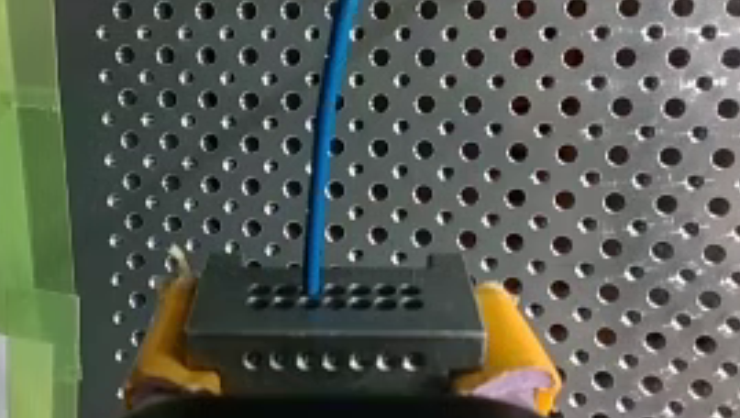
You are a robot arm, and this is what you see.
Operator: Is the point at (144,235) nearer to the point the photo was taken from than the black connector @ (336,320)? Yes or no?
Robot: no
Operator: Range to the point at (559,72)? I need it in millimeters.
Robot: ~348 millimeters
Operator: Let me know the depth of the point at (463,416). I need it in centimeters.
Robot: ~8.4 centimeters
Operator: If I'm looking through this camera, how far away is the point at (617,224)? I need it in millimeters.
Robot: ~358 millimeters
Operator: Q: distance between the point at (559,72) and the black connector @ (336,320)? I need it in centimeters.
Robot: ~26.1 centimeters
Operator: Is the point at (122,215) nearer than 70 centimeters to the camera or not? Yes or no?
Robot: yes
